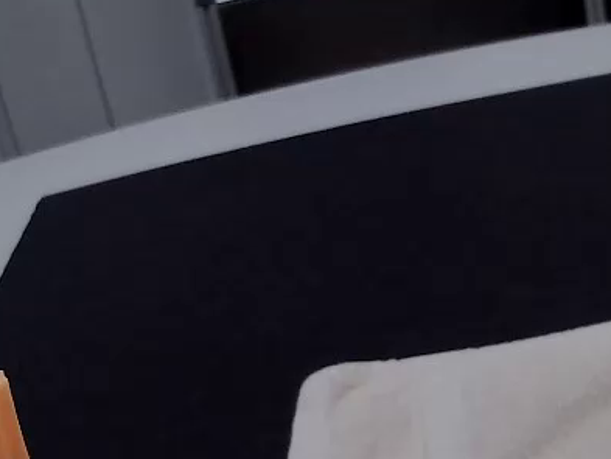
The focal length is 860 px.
What's the length of the vector from the point at (174, 67) to the point at (129, 142) (cm)? 256.1
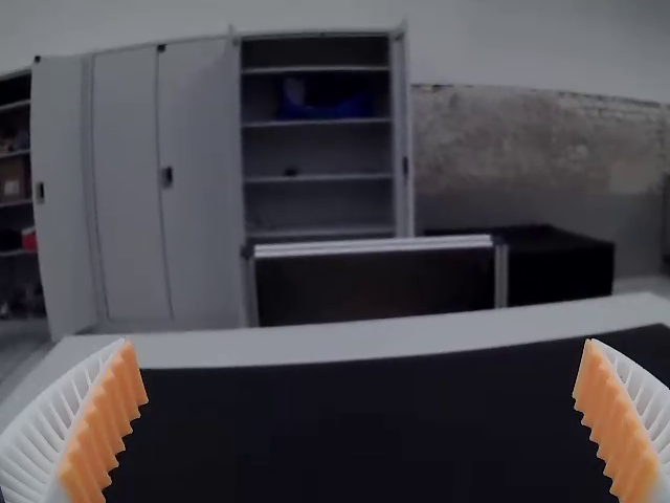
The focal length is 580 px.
What's the length of the vector from the point at (423, 167) to the point at (75, 46) (cm)? 269.2
